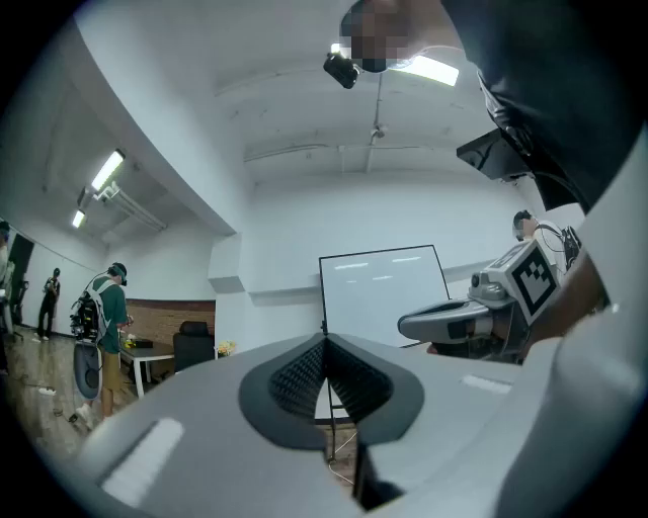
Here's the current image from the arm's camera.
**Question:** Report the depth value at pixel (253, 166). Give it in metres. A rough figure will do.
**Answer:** 1.96 m

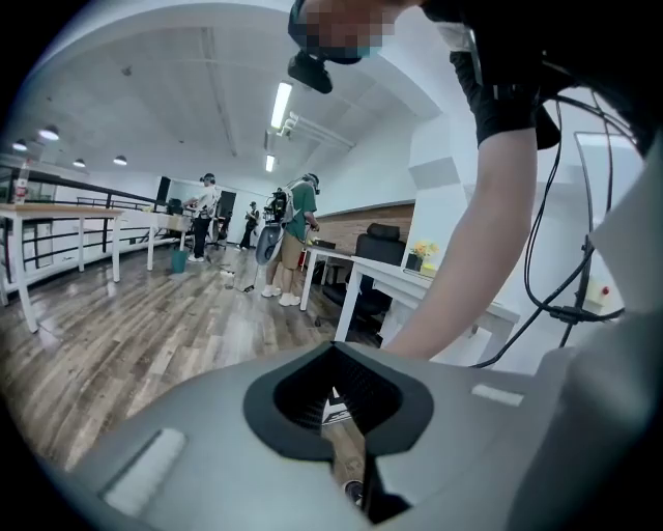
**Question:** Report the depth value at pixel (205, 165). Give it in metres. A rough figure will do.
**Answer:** 3.96 m

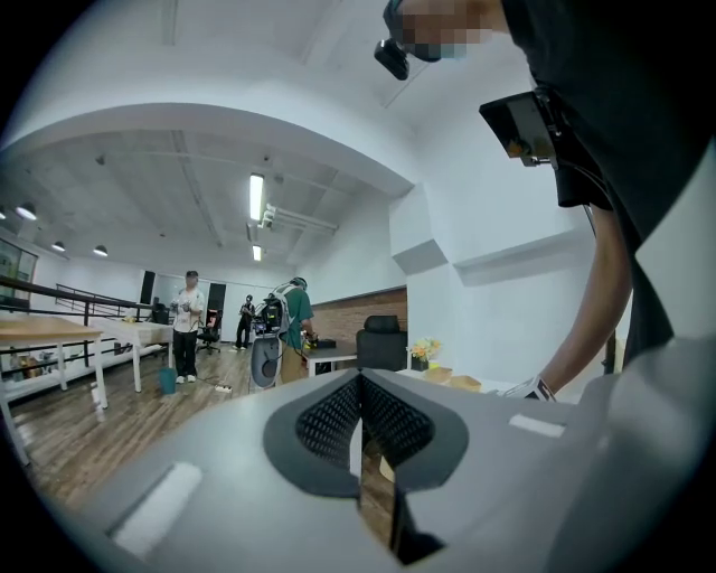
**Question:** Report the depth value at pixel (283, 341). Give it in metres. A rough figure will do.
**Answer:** 1.50 m

